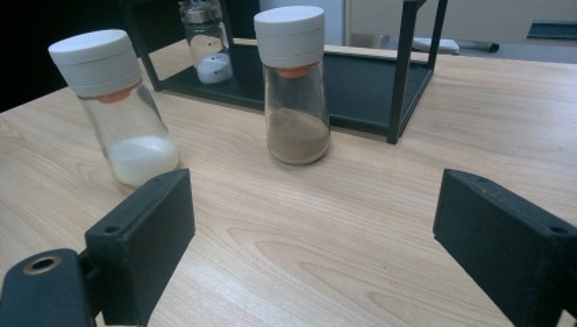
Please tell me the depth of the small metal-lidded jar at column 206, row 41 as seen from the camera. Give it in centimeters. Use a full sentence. Seen from the camera, the small metal-lidded jar at column 206, row 41 lies at a depth of 43 cm.
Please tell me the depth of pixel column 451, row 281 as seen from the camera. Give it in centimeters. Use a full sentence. Seen from the camera, pixel column 451, row 281 lies at a depth of 20 cm.
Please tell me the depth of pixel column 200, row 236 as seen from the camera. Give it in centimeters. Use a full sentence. Seen from the camera, pixel column 200, row 236 lies at a depth of 25 cm.
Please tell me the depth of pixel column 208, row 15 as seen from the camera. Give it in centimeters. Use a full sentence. Seen from the camera, pixel column 208, row 15 lies at a depth of 41 cm.
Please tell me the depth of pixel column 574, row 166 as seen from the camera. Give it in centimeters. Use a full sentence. Seen from the camera, pixel column 574, row 166 lies at a depth of 27 cm.
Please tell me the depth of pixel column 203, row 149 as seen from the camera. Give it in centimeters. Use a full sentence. Seen from the camera, pixel column 203, row 149 lies at a depth of 35 cm.
